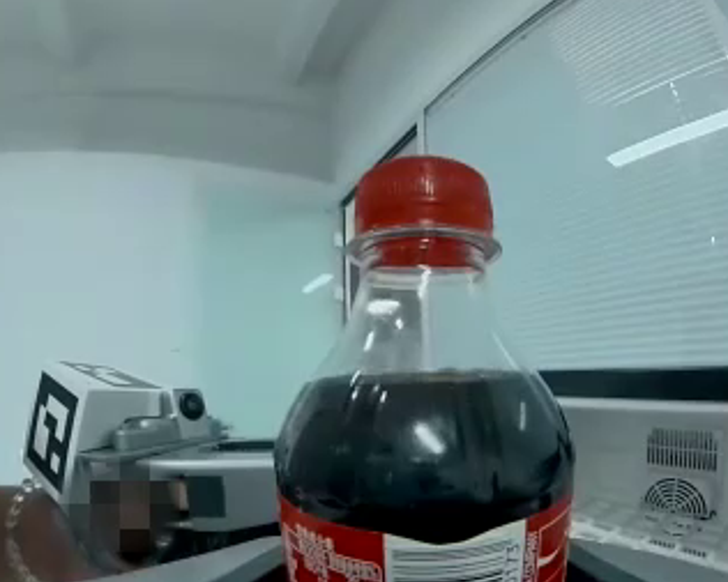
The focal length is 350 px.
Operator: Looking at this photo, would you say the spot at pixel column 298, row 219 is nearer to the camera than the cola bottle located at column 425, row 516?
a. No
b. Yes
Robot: a.
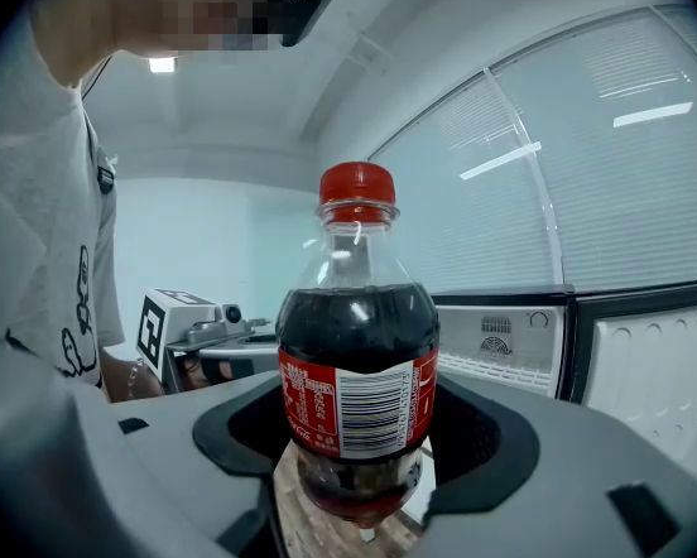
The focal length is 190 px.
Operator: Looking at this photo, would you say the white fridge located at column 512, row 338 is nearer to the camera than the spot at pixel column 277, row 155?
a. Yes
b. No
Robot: a.
